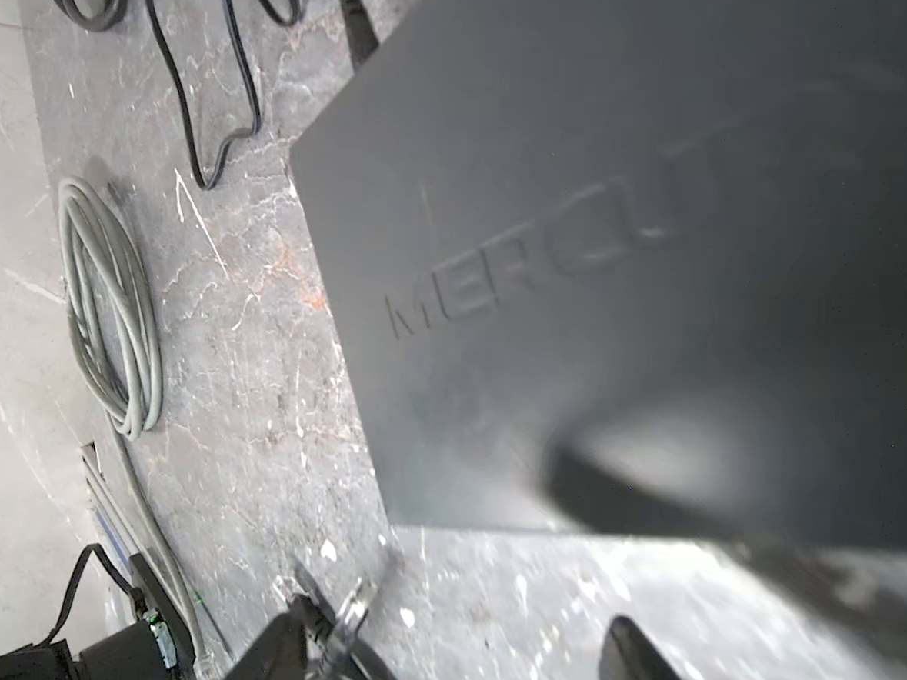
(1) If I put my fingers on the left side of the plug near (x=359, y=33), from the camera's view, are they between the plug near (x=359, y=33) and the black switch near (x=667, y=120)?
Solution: no
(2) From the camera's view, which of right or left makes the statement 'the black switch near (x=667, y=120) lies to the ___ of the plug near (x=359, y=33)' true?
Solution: right
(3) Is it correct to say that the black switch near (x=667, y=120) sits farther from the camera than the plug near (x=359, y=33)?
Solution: no
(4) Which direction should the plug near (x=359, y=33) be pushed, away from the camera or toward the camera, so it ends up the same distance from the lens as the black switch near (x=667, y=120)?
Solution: toward the camera
